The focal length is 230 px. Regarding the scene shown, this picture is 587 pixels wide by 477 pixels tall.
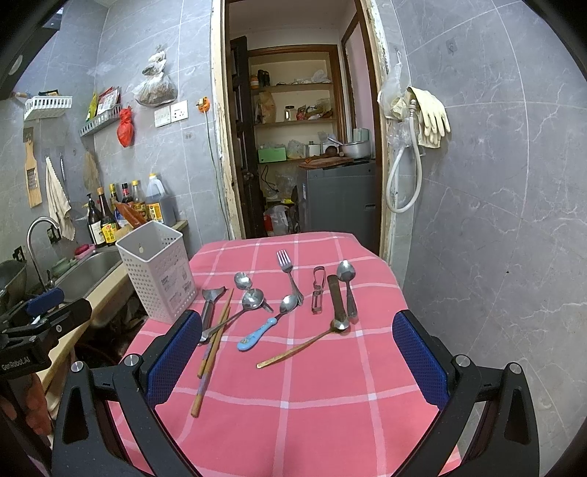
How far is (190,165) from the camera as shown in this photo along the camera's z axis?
2.829 feet

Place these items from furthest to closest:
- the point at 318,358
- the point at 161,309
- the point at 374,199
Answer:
the point at 374,199 → the point at 161,309 → the point at 318,358

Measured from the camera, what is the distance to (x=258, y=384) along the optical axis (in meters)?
0.243

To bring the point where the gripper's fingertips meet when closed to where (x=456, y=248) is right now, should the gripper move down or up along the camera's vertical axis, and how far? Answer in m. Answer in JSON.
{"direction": "up", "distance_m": 0.035}

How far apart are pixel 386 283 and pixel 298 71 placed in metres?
2.265

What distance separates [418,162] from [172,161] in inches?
40.71

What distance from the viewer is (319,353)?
0.285m

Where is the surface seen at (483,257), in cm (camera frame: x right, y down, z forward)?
(56.8, 2.8, 50.2)

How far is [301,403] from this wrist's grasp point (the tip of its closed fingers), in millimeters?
167

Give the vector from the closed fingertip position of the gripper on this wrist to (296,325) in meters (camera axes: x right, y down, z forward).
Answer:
(0.002, 0.085, 0.210)

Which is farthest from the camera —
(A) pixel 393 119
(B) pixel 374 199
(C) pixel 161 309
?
(B) pixel 374 199

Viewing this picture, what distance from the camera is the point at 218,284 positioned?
0.482 metres

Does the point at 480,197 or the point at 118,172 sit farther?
the point at 118,172

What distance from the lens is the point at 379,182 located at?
3.281ft

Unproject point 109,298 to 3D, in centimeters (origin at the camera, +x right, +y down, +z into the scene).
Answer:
(-49.2, 13.5, 43.8)

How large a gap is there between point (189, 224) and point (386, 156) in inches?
37.30

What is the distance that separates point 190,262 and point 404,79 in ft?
3.539

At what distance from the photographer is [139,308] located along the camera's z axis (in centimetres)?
89.0

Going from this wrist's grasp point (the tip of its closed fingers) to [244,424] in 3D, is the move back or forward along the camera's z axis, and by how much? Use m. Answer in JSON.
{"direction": "forward", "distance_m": 0.060}

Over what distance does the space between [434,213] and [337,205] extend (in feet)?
2.126

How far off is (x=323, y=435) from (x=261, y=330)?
0.610 ft

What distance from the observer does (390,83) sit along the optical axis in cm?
69.3

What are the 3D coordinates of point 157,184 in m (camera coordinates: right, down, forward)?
(-0.595, -0.272, 0.819)

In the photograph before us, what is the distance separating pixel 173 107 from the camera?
736 mm

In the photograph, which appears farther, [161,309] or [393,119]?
[393,119]

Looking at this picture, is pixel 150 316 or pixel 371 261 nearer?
pixel 150 316

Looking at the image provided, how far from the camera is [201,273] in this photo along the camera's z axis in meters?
0.525
